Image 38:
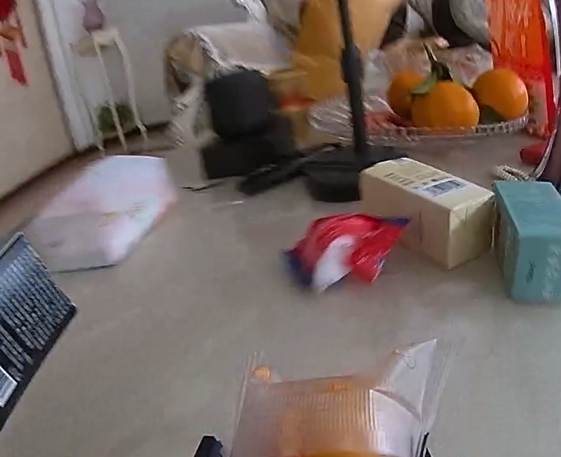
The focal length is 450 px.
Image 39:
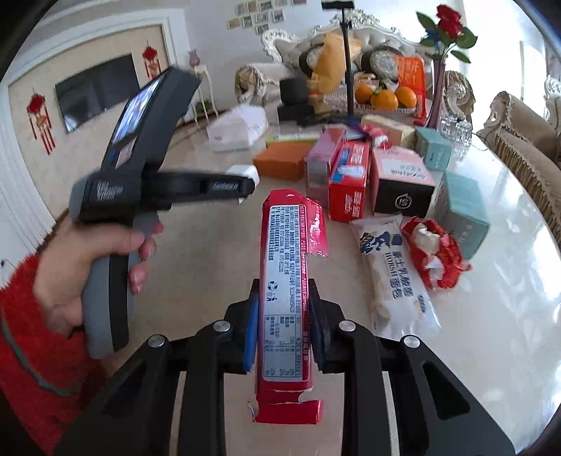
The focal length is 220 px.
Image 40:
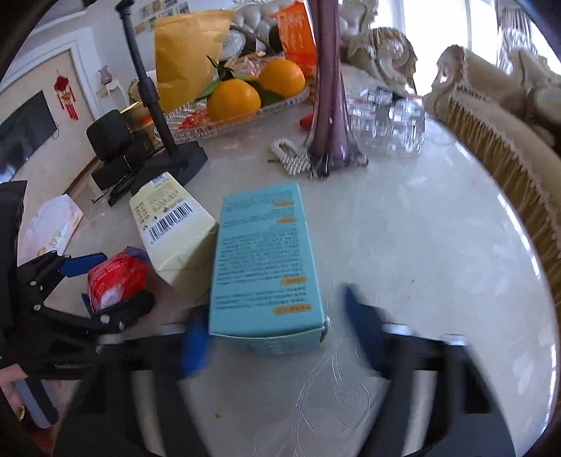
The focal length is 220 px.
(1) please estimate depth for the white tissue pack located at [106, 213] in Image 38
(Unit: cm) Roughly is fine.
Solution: Approximately 38 cm.
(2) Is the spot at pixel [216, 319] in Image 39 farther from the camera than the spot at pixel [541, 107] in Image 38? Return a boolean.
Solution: False
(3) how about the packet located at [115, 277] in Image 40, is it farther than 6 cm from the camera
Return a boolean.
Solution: True
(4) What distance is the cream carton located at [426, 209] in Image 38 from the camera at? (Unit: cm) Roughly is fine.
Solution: Approximately 29 cm.
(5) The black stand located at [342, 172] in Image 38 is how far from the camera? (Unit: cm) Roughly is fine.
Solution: Approximately 43 cm.
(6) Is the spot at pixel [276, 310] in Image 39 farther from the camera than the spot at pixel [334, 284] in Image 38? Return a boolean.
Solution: False
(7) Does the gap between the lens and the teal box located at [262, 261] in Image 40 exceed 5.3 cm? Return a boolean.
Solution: True
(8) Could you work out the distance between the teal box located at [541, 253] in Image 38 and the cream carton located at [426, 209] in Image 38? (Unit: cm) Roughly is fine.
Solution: Approximately 8 cm.
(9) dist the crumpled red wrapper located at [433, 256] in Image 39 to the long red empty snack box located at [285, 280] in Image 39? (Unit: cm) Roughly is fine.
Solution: Approximately 10 cm.
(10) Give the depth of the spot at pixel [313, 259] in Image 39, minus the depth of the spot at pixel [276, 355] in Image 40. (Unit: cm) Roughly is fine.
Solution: 7 cm.
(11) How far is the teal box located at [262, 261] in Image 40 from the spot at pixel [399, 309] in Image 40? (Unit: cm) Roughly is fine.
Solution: Approximately 9 cm.
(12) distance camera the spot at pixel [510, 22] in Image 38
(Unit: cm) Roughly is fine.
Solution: Approximately 51 cm.
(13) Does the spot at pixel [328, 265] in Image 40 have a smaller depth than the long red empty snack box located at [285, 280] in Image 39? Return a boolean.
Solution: False
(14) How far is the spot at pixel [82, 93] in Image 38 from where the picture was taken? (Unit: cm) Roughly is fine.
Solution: Approximately 328 cm.
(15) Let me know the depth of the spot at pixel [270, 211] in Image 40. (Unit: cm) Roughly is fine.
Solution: Approximately 12 cm.
